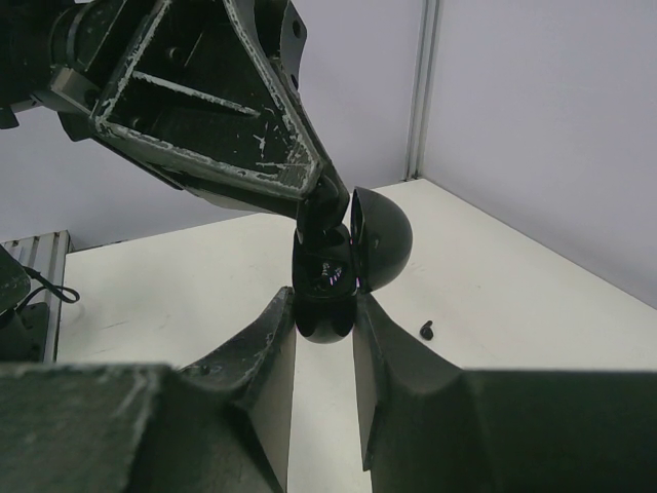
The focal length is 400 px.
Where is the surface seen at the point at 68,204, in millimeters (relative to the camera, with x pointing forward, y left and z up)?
(674, 446, 75)

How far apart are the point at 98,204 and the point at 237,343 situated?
0.723m

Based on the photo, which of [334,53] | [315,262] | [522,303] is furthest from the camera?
[334,53]

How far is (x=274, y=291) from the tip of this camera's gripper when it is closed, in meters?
0.408

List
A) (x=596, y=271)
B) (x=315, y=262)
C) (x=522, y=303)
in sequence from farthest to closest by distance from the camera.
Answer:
(x=596, y=271), (x=522, y=303), (x=315, y=262)

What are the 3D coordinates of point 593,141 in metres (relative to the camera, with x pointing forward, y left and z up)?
(0.568, -0.379, 0.155)

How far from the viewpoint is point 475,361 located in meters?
0.446

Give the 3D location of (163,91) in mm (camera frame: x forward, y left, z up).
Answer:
(141, 59, 56)

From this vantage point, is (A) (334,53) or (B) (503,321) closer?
(B) (503,321)

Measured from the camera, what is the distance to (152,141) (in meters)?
0.131

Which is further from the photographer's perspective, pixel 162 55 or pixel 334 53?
pixel 334 53

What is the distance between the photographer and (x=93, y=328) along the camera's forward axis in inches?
19.18

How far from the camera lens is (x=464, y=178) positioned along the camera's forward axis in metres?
0.816

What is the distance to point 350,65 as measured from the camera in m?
0.770

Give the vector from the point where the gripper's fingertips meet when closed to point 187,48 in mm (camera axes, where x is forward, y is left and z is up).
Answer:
(2, 53, 94)

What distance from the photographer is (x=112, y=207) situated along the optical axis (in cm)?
70.9

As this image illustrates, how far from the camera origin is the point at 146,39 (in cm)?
14.0

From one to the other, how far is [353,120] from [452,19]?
0.261 meters

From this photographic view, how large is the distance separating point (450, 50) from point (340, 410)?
0.700 metres

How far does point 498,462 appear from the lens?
3.4cm

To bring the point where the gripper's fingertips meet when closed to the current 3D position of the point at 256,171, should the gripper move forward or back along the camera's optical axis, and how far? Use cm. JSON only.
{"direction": "back", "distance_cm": 2.3}

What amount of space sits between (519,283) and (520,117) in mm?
293

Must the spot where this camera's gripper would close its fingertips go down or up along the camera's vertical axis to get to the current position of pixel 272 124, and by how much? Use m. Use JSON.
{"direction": "up", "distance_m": 0.058}

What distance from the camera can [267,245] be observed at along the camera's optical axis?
2.119ft

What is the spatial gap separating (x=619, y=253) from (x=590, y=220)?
2.41 inches

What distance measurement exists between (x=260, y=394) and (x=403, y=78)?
875mm

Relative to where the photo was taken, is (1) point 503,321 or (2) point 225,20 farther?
(1) point 503,321
